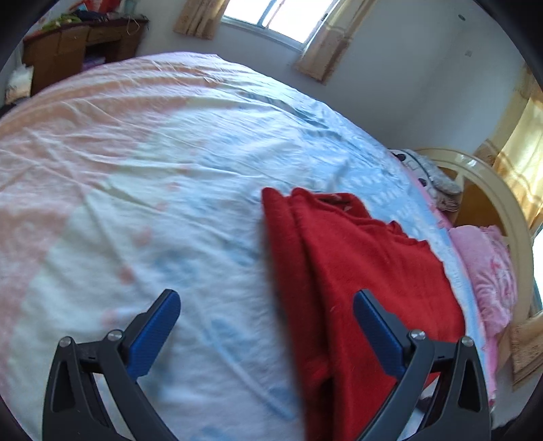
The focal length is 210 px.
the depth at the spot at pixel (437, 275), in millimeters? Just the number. 268
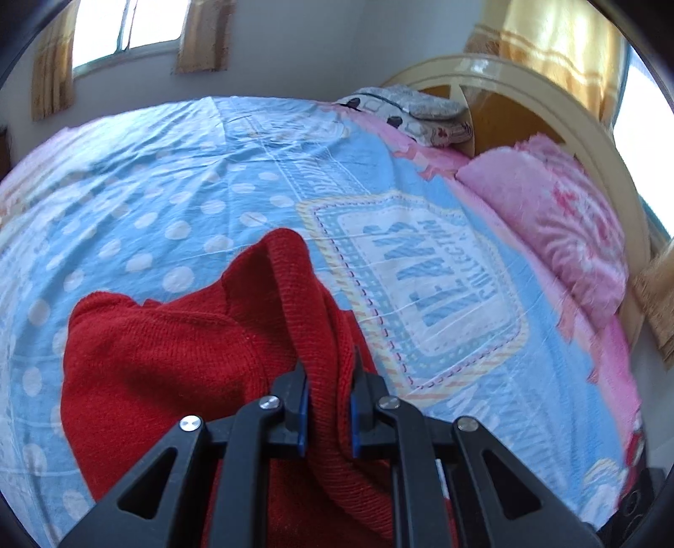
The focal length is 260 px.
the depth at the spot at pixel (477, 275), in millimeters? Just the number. 309
